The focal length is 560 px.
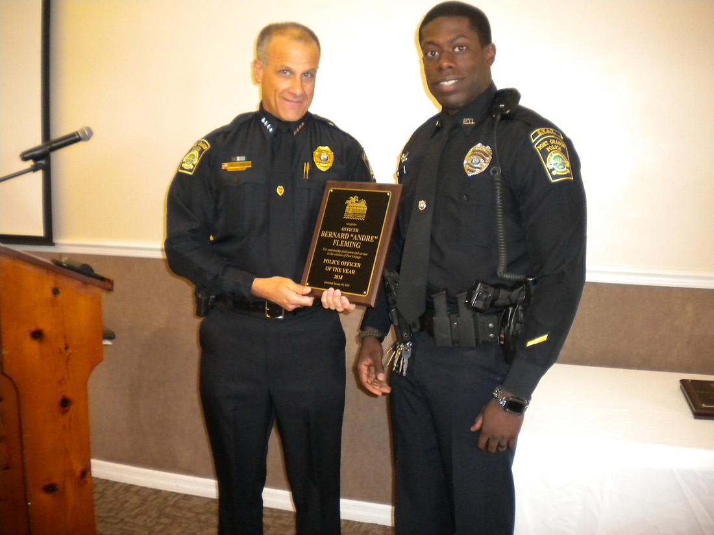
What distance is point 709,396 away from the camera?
69.8 inches

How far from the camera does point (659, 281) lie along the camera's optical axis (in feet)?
7.02

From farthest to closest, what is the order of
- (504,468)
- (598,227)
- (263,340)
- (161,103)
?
(161,103) > (598,227) > (263,340) > (504,468)

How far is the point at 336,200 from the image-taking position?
5.72 ft

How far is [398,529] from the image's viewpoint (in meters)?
1.67

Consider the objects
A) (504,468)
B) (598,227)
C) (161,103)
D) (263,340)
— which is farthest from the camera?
(161,103)

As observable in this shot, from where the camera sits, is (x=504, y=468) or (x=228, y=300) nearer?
(x=504, y=468)

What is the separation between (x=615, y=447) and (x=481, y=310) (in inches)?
21.6

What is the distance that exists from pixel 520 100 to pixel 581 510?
150 cm

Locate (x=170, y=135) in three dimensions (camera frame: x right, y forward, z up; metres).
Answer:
(-0.86, 2.60, 0.61)

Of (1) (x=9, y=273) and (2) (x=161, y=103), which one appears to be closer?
(1) (x=9, y=273)

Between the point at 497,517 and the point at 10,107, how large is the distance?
109 inches

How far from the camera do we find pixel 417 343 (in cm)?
158

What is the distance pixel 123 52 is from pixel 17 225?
1.01 meters

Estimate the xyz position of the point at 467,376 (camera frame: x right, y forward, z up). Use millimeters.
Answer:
(290, 1480, -286)

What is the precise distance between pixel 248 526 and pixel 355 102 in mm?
1680

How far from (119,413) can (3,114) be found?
5.13 ft

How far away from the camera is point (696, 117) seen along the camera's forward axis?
204cm

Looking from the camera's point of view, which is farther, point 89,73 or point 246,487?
point 89,73

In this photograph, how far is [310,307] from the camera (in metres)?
1.84

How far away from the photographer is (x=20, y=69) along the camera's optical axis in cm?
268

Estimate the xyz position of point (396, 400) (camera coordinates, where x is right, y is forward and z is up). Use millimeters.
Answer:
(117, 1650, -389)

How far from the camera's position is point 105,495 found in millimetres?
2758
